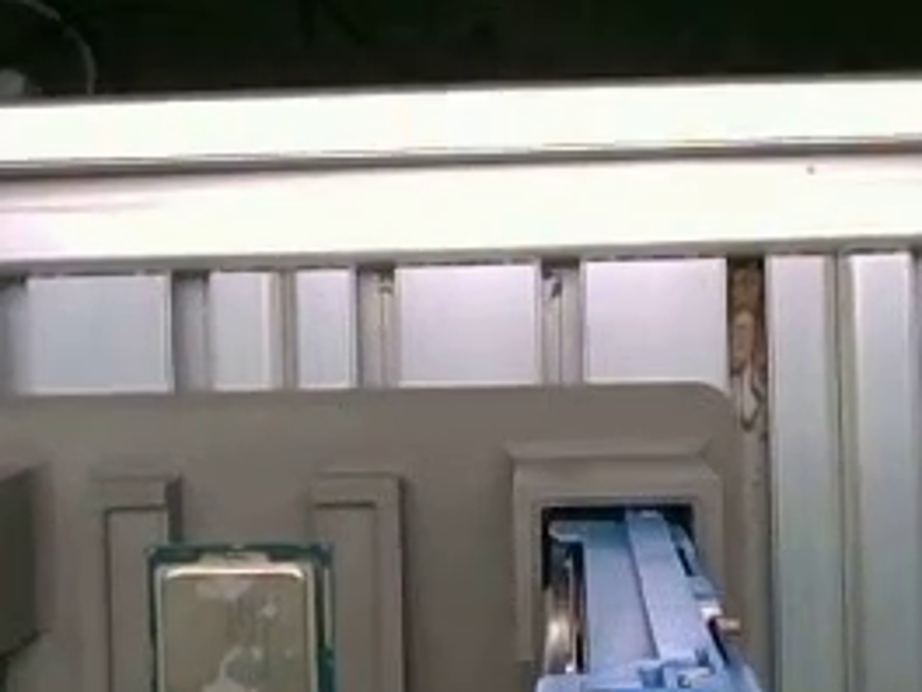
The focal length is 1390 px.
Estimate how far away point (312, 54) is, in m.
1.134
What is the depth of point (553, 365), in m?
0.299
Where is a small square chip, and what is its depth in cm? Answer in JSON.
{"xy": [246, 655], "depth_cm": 27.8}
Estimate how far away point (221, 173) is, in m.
0.300
